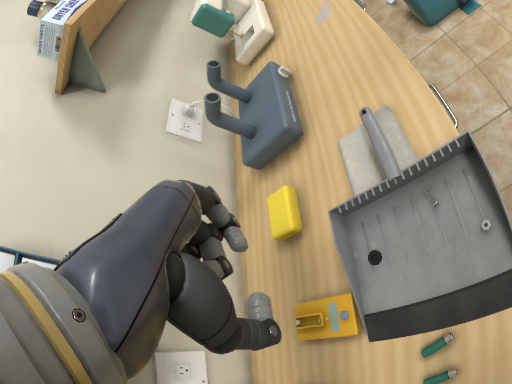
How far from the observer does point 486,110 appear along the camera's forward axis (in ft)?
2.766

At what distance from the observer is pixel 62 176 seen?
1.519ft

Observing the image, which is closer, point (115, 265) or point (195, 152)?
point (115, 265)

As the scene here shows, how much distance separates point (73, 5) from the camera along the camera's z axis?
0.415m

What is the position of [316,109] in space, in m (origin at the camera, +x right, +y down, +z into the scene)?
(0.133, -0.181, 0.546)

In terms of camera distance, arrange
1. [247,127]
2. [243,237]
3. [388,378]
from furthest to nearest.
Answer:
[247,127]
[388,378]
[243,237]

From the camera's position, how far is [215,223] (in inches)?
7.41

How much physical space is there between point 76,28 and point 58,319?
2.147 ft

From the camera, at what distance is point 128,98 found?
0.660 m

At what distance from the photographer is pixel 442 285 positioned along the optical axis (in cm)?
26.3

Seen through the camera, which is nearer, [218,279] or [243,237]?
[218,279]

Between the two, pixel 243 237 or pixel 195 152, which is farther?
pixel 195 152

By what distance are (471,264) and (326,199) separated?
0.282m

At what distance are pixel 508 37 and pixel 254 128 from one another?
143.5 cm

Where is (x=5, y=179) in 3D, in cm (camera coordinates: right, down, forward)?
(-52.6, -2.6, 37.0)

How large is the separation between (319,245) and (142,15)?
1.117 metres

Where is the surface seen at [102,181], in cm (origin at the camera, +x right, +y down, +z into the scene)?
(-34.7, -2.4, 52.2)

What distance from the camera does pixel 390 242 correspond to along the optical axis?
0.345 metres

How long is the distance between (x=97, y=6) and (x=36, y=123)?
1.140 feet

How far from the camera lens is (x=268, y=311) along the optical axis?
0.486ft

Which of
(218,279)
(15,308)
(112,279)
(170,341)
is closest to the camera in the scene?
(15,308)

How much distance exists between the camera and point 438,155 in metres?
0.280

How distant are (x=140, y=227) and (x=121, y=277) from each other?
1.01 inches
